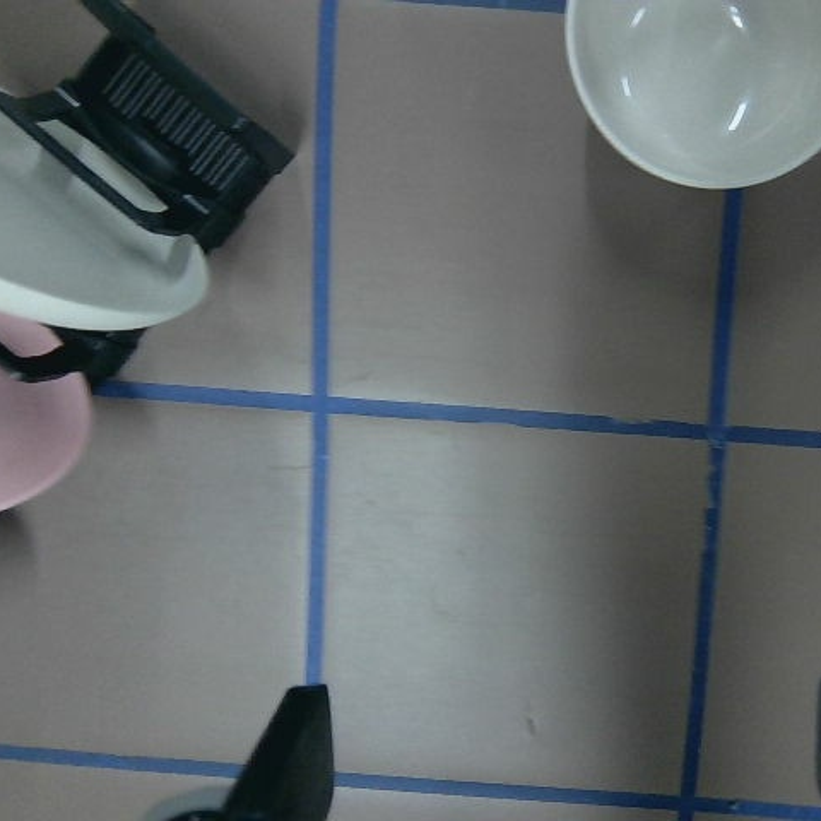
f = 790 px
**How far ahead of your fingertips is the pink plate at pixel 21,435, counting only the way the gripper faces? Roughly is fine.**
Around 26 centimetres.

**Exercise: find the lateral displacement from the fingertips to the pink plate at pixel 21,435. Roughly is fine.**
27 centimetres left.

